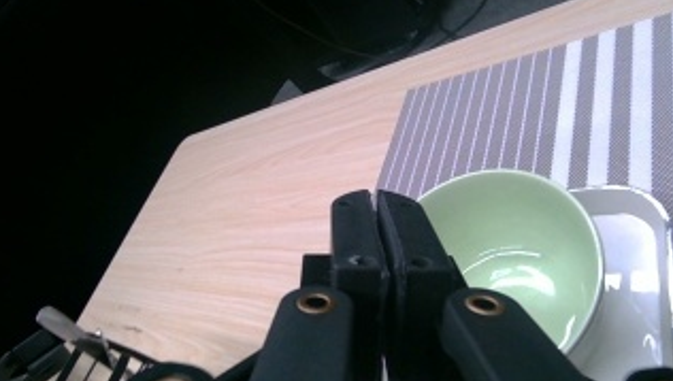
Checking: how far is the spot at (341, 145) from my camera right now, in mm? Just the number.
494
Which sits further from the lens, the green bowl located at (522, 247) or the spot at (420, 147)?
spot at (420, 147)
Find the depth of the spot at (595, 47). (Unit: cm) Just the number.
35.2
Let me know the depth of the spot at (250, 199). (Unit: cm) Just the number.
55.5
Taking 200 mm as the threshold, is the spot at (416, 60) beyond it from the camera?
yes
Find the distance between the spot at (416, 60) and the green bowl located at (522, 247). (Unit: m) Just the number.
0.288
